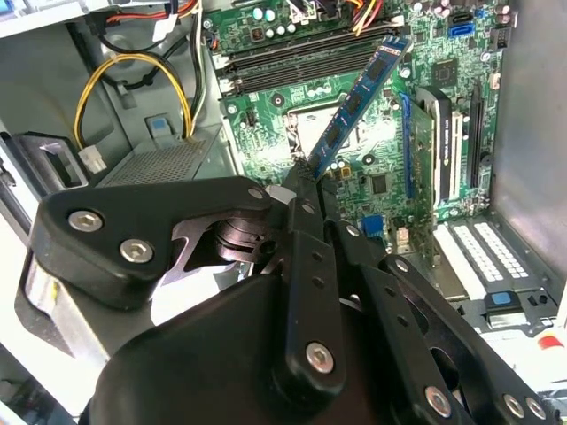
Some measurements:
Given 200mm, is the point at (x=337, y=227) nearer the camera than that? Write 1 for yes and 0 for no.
1

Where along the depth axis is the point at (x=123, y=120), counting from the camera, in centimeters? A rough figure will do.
I'd say 34cm.

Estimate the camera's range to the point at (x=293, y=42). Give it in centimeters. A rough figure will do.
That's 29cm.

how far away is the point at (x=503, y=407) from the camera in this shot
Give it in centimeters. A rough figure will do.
The camera is 7cm from the point at (x=503, y=407).

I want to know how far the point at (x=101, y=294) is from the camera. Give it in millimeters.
Close to 69mm.

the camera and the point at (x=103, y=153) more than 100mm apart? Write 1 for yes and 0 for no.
1

